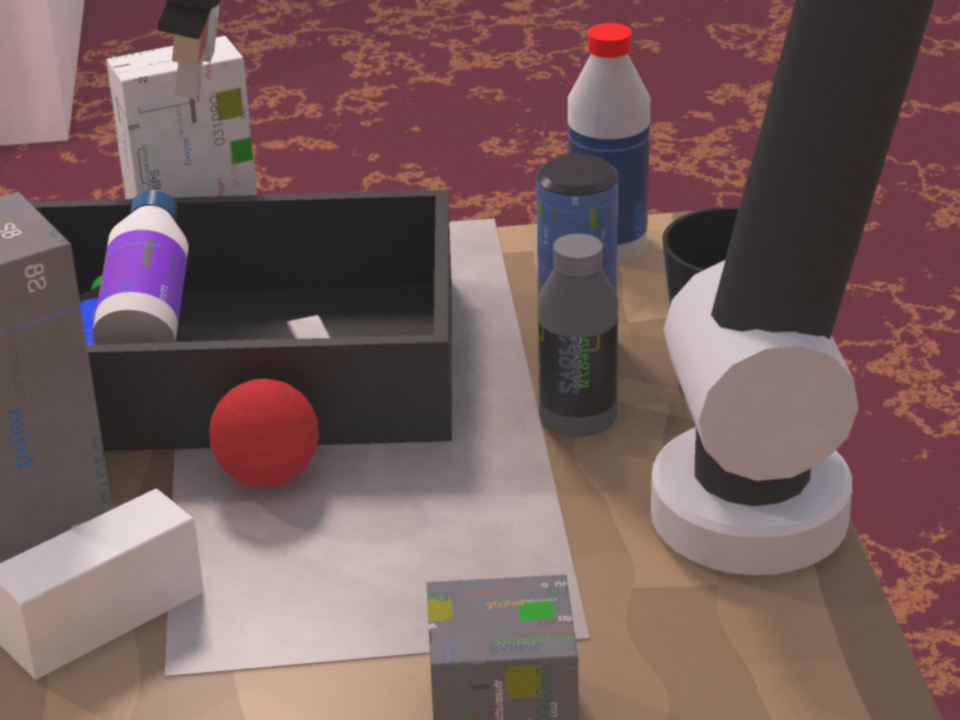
### Which is further into the scene, the box near x=502, y=649 or the ball near x=263, y=433?
The ball, by depth.

### Based on this photo, what's the distance between the ball near x=263, y=433 and the bottle near x=577, y=341 (cm)?
approx 20 centimeters

### Tell me by how much the surface at x=329, y=209 is farther from the camera than the surface at x=37, y=285. I need it in cm.
The surface at x=329, y=209 is farther by 30 centimeters.

### Who's farther from the camera here, the surface at x=396, y=262 or the bottle near x=577, y=341?
The surface at x=396, y=262 is deeper.

